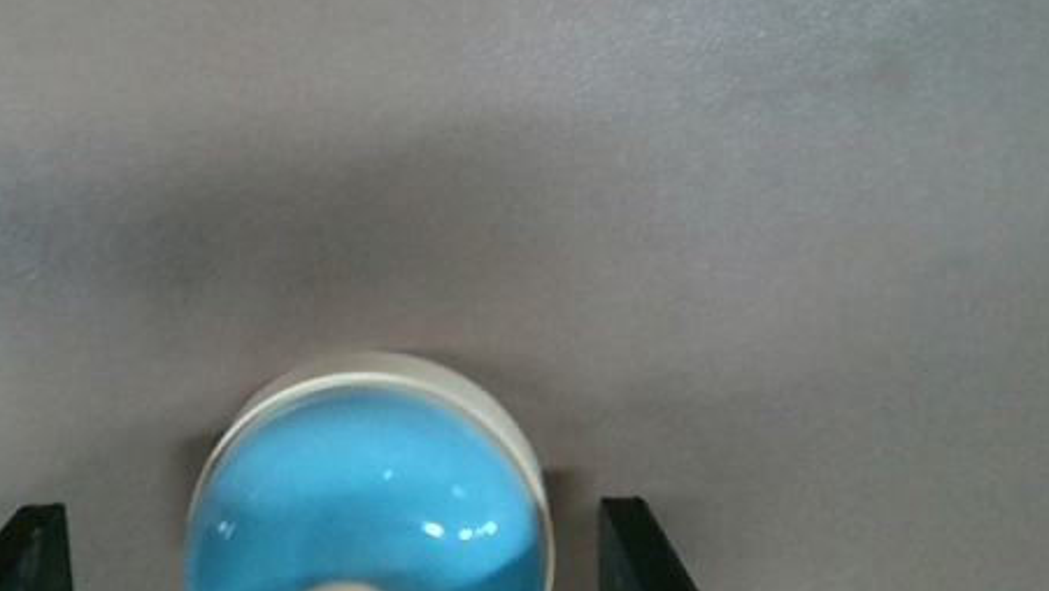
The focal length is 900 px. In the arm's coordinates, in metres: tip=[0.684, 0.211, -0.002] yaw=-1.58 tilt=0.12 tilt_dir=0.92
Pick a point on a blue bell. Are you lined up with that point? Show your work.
Blue bell: at (370, 568)
Going straight down, the gripper lands at: (334, 517)
Gap right in the image ~ 0.011 m
Gap up in the image ~ 0.009 m (measured in the arm's xy plane; from this camera angle, the point appears below the landing spot)
Image right, in the arm's axes = (cos(yaw), sin(yaw)) = (cos(-1.58), sin(-1.58)) = (-0.009, -1.000)
Image up, in the arm's axes = (-sin(yaw), cos(yaw)) = (1.000, -0.009)
Move = gap right * image right + gap up * image up = 0.011 * (-0.009, -1.000) + 0.009 * (1.000, -0.009) = (0.009, -0.011) m
Goal = tip + move = (0.684, 0.211) + (0.009, -0.011) = (0.693, 0.200) m
Length of the move = sqrt(0.009**2 + (-0.011)**2) = 0.014 m
Lined up (within 0.02 m)? 0.014 < 0.02, so yes
